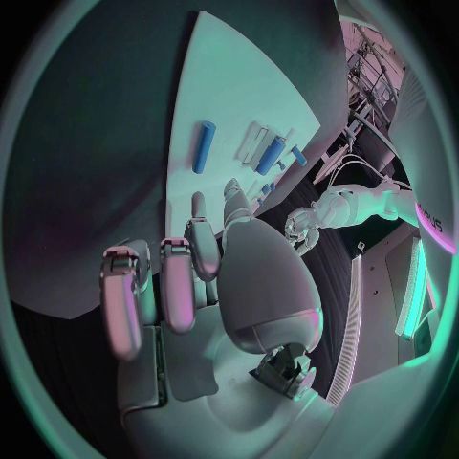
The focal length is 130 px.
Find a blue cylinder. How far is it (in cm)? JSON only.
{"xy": [207, 129], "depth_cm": 11.0}
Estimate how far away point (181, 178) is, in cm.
15.6
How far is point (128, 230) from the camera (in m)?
0.16
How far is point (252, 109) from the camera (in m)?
0.13
